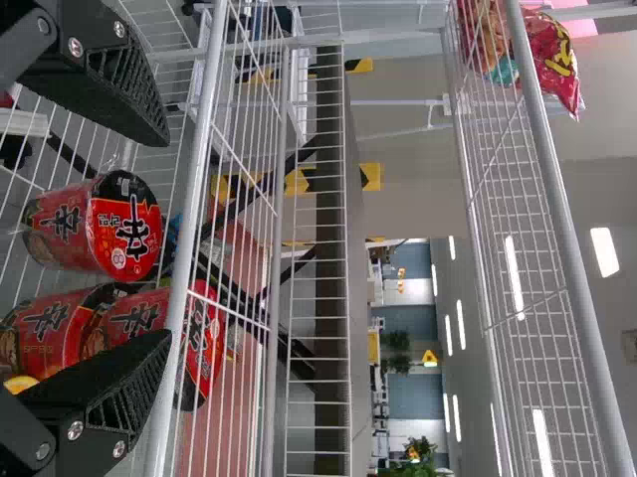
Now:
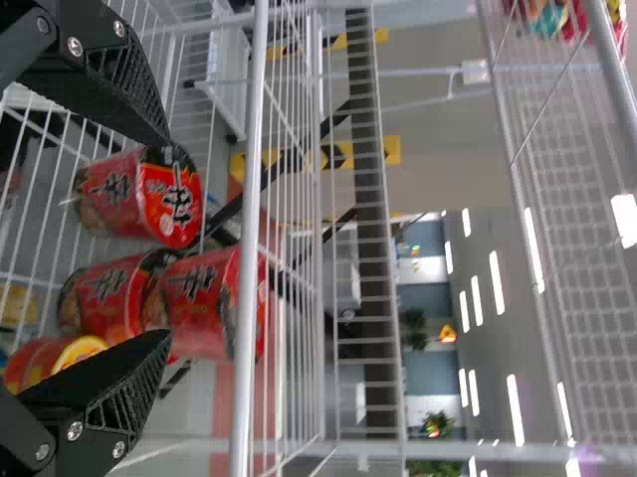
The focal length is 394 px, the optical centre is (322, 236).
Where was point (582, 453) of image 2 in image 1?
out of view
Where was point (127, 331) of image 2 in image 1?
hidden
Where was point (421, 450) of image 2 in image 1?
out of view
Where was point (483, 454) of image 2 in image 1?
out of view
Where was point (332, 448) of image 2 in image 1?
out of view
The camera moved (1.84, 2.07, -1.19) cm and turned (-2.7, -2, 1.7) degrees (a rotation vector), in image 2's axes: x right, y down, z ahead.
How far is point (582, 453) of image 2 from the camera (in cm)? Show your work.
In image 1: out of view, so can't triangulate
Depth ≈ 41.8 cm
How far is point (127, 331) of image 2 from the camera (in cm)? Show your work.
In image 1: hidden, so can't triangulate
Depth ≈ 40.5 cm
